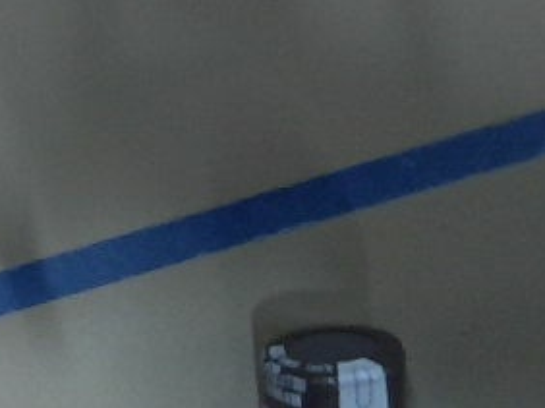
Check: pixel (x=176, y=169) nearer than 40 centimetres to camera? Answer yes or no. Yes.
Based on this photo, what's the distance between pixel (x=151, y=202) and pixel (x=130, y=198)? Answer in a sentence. The distance of pixel (x=151, y=202) from pixel (x=130, y=198) is about 0.5 centimetres.
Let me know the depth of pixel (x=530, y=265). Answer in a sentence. Along the camera's viewing axis, pixel (x=530, y=265) is 20.4 centimetres out.
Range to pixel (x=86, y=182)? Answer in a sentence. The distance from the camera to pixel (x=86, y=182) is 19.9 centimetres.
